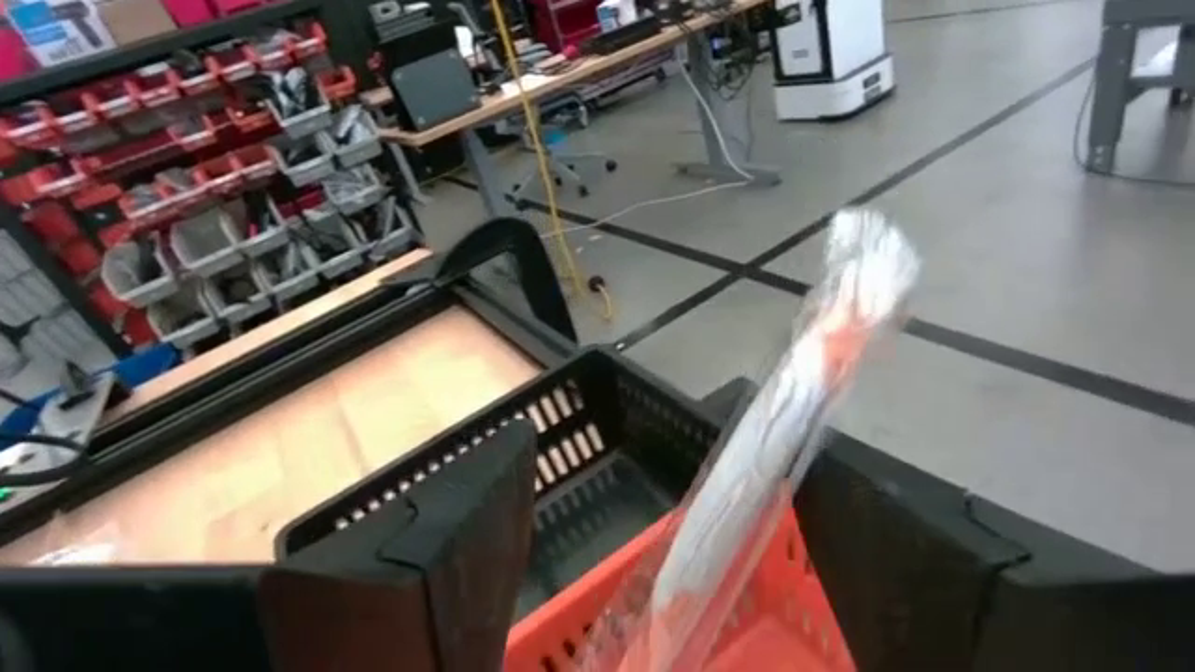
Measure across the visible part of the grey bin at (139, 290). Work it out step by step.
Actual span ≈ 20.2 cm
Opposite edges: (121, 242), (151, 301)
Apparent span = √((151 - 121)² + (301 - 242)²) = 66 px
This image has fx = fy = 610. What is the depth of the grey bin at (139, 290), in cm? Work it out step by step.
Depth = focal length × actual span / apparent span = 610 × 20.2 / 66 = 186.7 cm
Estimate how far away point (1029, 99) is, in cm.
270.3
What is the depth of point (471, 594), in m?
0.070
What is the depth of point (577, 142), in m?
4.508
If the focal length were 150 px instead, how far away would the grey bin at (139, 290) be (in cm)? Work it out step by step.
Depth = focal length × actual span / apparent span = 150 × 20.2 / 66 = 45.9 cm
